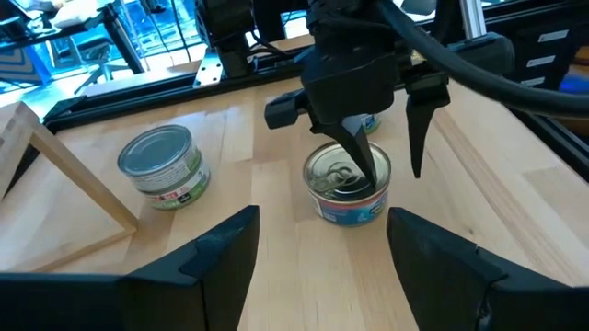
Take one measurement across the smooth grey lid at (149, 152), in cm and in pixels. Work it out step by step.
True size ≈ 8.4 cm
Endpoints: (119, 167), (189, 133)
Size in the image = √((189 − 119)² + (167 − 133)²) = 78 px
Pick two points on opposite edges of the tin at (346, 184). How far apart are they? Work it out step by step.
True size ≈ 7.5 cm
Endpoints: (305, 183), (387, 185)
Size in the image = √((387 − 305)² + (185 − 183)²) = 82 px
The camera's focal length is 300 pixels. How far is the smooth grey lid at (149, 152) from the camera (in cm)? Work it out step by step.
Distance from the camera = focal length × true size ÷ size in the image = 300 × 8.4 ÷ 78 = 32.3 cm
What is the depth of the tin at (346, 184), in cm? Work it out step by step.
Distance from the camera = focal length × true size ÷ size in the image = 300 × 7.5 ÷ 82 = 27.4 cm
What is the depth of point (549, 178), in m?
0.285
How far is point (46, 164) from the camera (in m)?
0.478
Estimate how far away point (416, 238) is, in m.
0.084
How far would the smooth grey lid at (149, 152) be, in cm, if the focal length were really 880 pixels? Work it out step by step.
Distance from the camera = focal length × true size ÷ size in the image = 880 × 8.4 ÷ 78 = 94.8 cm
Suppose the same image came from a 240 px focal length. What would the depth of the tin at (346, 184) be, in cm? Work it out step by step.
Distance from the camera = focal length × true size ÷ size in the image = 240 × 7.5 ÷ 82 = 22.0 cm
